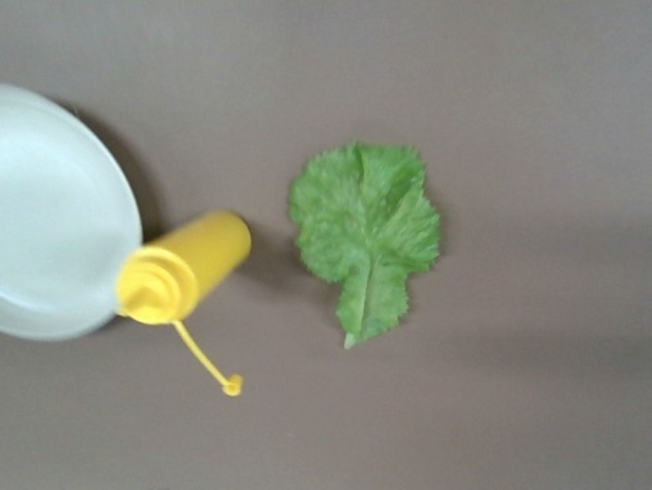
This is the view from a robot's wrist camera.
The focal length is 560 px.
With x increasing to the right across the image, is the x-coordinate of the green lettuce leaf less than that of the yellow squeeze bottle at pixel (173,273)?
=> no
From the camera's view, does putting your hand on the right side of the yellow squeeze bottle at pixel (173,273) and pushing move the yellow squeeze bottle at pixel (173,273) toward the green lettuce leaf?
=> no
